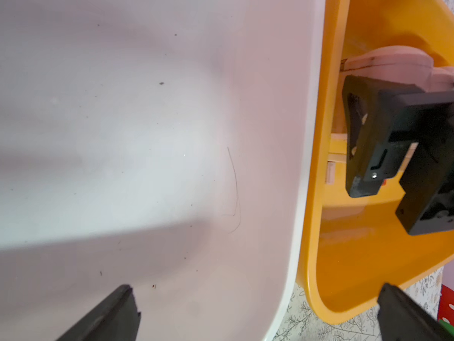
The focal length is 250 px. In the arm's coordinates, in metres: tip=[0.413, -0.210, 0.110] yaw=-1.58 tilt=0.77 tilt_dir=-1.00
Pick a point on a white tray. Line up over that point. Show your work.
White tray: pixel (103, 71)
Where the gripper would land: (173, 222)
Gap right in the picture ≈ -0.036 m
Gap up in the picture ≈ 0.087 m
Picture right, in the arm's axes = (cos(yaw), sin(yaw)) = (cos(-1.58), sin(-1.58)) = (-0.009, -1.000)
Picture up, in the arm's axes = (-sin(yaw), cos(yaw)) = (1.000, -0.009)
Move = gap right · picture right + gap up · picture up = -0.036 · (-0.009, -1.000) + 0.087 · (1.000, -0.009) = (0.087, 0.035) m
Target = tip + move = (0.413, -0.210) + (0.087, 0.035) = (0.500, -0.175) m
Distance to move = √(0.087² + 0.035²) = 0.094 m
Lined up to begin with (within 0.02 m)? 0.094 ≥ 0.02, so no
